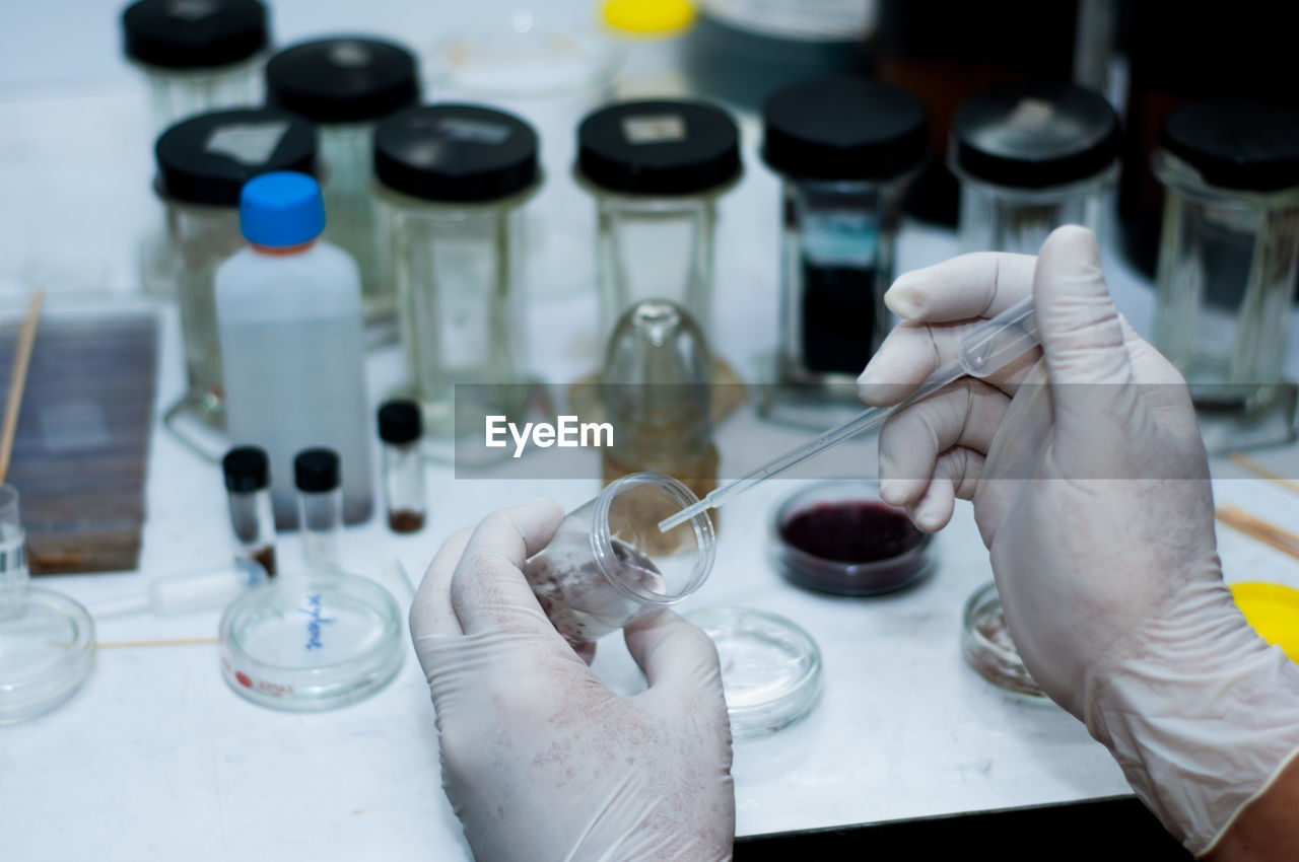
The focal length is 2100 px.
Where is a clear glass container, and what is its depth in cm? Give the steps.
Position in the image: (214, 234)
Opposite edges: (184, 439), (232, 112)
Size in the image = √((232 - 184)² + (439 - 112)²) = 331 px
Physical size ≈ 12.7 cm
Distance from the camera = focal length × physical size / size in the image = 2100 × 12.7 / 331 = 80.6 cm
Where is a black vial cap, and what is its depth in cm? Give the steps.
Position in the image: (1034, 135)
Opposite edges: (952, 139), (1117, 131)
Size in the image = √((1117 - 952)² + (139 - 131)²) = 165 px
Physical size ≈ 6.3 cm
Distance from the camera = focal length × physical size / size in the image = 2100 × 6.3 / 165 = 80.2 cm
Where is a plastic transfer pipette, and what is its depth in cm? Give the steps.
Position in the image: (968, 361)
Opposite edges: (662, 529), (1033, 322)
Size in the image = √((1033 - 662)² + (529 - 322)²) = 425 px
Physical size ≈ 13.7 cm
Distance from the camera = focal length × physical size / size in the image = 2100 × 13.7 / 425 = 67.7 cm
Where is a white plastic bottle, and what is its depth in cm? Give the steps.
Position in the image: (293, 341)
Opposite edges: (270, 174), (348, 522)
Size in the image = √((348 - 270)² + (522 - 174)²) = 357 px
Physical size ≈ 12.8 cm
Distance from the camera = focal length × physical size / size in the image = 2100 × 12.8 / 357 = 75.3 cm
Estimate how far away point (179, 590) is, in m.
0.752
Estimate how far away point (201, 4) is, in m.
0.926
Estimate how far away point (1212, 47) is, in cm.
86.8
